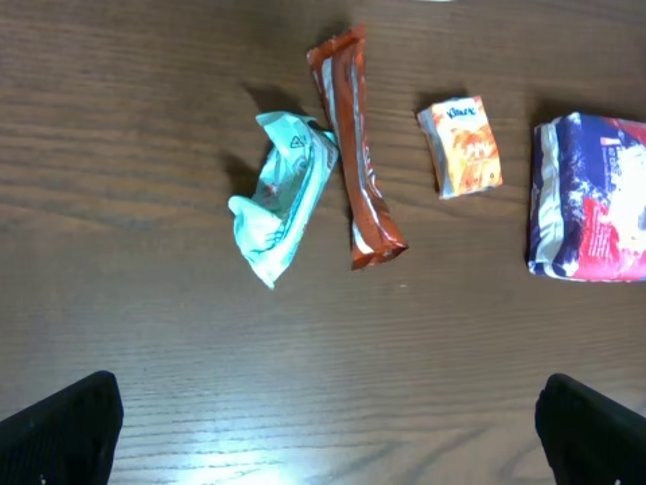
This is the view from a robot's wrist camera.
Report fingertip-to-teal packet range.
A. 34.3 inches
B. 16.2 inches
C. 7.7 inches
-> C. 7.7 inches
